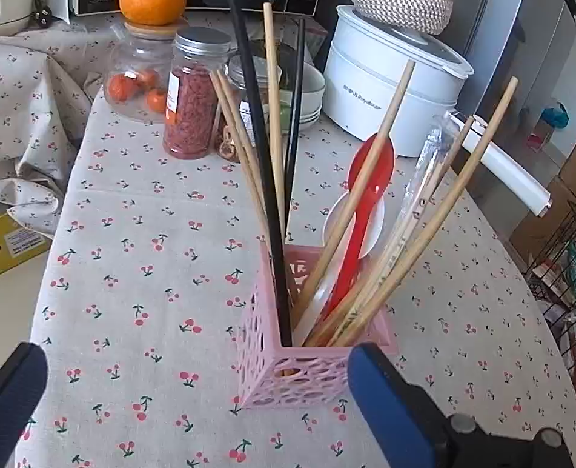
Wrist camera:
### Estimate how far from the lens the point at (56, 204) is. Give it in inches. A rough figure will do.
About 20 inches.

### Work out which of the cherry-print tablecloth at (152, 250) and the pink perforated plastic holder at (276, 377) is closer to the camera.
The pink perforated plastic holder is nearer.

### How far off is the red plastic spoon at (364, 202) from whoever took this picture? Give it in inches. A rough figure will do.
Roughly 9 inches from the viewpoint.

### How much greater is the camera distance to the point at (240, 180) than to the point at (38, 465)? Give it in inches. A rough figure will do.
About 10 inches.

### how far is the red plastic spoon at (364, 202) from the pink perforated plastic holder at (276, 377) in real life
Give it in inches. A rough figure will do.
The distance is about 5 inches.

